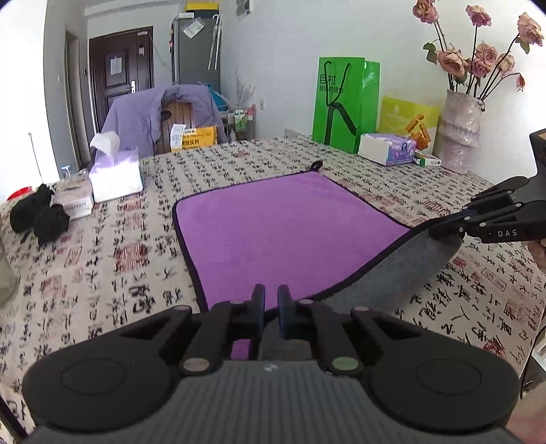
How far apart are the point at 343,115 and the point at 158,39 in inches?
180.82

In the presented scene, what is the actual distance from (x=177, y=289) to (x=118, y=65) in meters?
4.938

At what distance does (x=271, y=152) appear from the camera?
0.634 m

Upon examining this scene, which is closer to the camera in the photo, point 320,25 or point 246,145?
point 246,145

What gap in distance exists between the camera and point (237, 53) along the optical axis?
6.938ft

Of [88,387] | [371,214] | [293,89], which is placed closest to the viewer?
[88,387]

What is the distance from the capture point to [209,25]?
2.256m

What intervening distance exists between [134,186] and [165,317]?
419 millimetres

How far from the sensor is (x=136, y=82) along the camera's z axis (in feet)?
11.736

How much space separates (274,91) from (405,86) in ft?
3.774

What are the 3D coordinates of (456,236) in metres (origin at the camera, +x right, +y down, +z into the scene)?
(0.210, 0.010, 0.235)

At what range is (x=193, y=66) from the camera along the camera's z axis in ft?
8.217

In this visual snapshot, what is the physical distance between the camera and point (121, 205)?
393 mm

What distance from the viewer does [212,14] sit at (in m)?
2.214

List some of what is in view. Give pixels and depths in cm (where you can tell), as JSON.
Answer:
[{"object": "purple towel", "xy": [290, 225], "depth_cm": 34.1}, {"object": "black cloth", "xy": [37, 214]}, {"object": "green bag", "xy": [345, 102], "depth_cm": 62.1}, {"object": "flower vase", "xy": [460, 129], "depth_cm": 53.5}]

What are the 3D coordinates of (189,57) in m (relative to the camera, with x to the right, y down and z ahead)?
(-0.973, -2.014, 2.417)

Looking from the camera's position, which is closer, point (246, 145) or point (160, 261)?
point (160, 261)

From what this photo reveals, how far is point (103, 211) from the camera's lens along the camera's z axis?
0.374m
